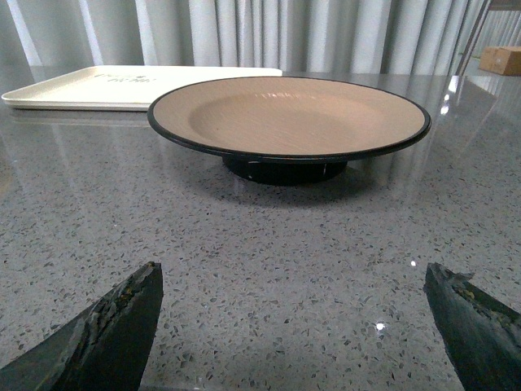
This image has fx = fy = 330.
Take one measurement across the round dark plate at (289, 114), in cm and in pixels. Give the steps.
Real size: about 18.7 cm
Opposite edges: (155, 131), (428, 131)
Size in the image = 428 - 155 = 273 px
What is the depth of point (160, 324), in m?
0.143
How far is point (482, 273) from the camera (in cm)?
17.0
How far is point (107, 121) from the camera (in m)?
0.398
